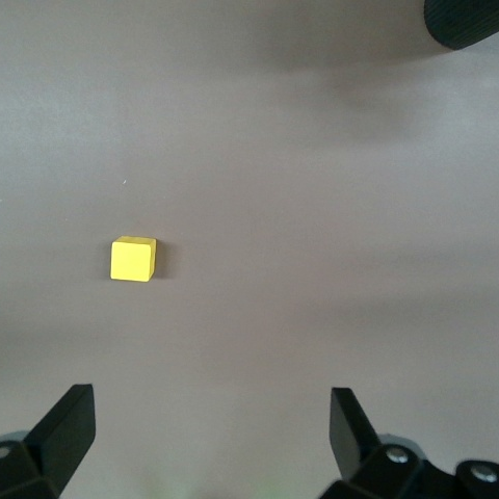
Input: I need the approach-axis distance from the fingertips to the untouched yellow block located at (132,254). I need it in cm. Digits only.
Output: 36.2
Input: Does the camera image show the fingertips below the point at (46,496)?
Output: no
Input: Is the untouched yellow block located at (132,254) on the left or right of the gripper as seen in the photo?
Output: left
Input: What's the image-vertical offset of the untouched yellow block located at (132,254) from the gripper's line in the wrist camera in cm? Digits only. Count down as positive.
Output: -1.4
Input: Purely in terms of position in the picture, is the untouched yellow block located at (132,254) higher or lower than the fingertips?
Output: higher
